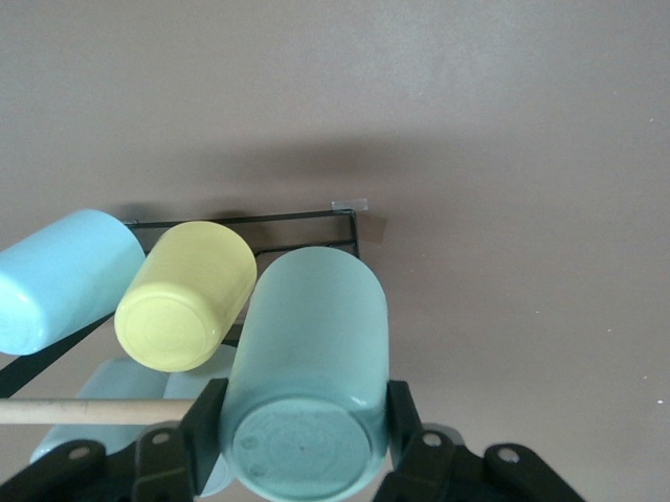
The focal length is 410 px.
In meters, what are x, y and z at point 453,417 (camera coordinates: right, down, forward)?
(0.122, 0.174, 0.423)

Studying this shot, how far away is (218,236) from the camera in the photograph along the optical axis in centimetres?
26.8

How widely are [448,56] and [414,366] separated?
0.280m

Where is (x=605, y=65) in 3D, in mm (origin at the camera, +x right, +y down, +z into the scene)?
(196, -137, 294)

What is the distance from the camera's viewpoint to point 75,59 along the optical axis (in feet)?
1.070

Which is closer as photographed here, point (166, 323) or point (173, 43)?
point (166, 323)

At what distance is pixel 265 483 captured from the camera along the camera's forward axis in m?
0.133

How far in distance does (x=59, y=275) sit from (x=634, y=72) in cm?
41.2

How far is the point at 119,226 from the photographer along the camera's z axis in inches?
10.99

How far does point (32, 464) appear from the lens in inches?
4.01

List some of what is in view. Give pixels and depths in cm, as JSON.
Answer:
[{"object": "mint-green cup", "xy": [310, 357], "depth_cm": 13.4}, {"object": "yellow cup", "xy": [184, 298], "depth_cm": 21.4}, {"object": "dowel", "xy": [84, 410], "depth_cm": 23.1}]

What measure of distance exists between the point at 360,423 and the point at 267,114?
0.884 ft

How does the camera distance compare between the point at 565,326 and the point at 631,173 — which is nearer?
the point at 631,173

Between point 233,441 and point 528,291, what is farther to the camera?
point 528,291

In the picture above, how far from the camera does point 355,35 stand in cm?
30.2

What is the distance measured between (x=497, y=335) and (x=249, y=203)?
0.261 meters

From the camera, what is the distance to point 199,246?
252 millimetres

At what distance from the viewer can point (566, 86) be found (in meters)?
0.301
